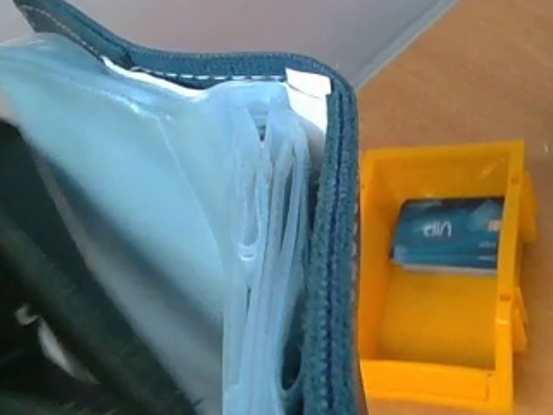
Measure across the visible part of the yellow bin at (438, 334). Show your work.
True size ≈ 18.2 cm
Edge pixels: (445, 403), (449, 146)
Size in pixels = √((449 − 445)² + (403 − 146)²) = 257 px
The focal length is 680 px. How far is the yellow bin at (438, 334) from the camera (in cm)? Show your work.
Depth = focal length × true size / size in pixels = 680 × 18.2 / 257 = 48.2 cm
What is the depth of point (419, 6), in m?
0.756
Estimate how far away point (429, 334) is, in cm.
49.9
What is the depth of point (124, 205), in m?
0.137
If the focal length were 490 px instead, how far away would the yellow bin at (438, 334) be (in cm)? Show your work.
Depth = focal length × true size / size in pixels = 490 × 18.2 / 257 = 34.7 cm
